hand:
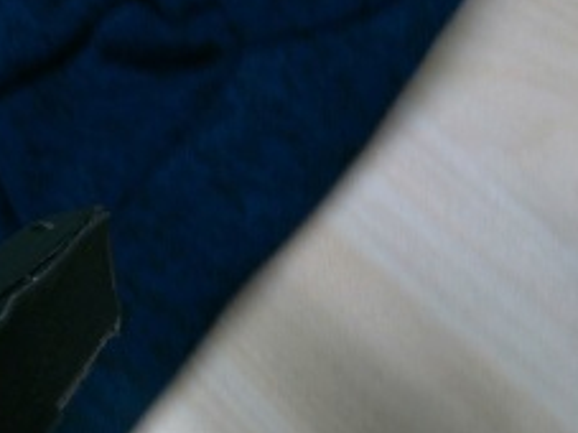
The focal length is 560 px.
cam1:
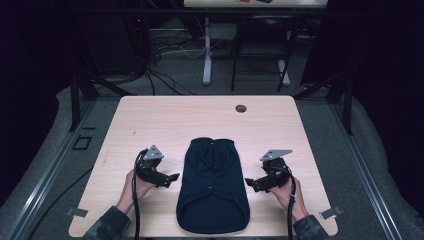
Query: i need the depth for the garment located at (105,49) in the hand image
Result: 7.1 in
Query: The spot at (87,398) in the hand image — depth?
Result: 5.6 in
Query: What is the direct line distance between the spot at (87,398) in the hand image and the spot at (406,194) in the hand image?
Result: 3.9 in
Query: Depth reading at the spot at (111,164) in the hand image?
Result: 6.5 in
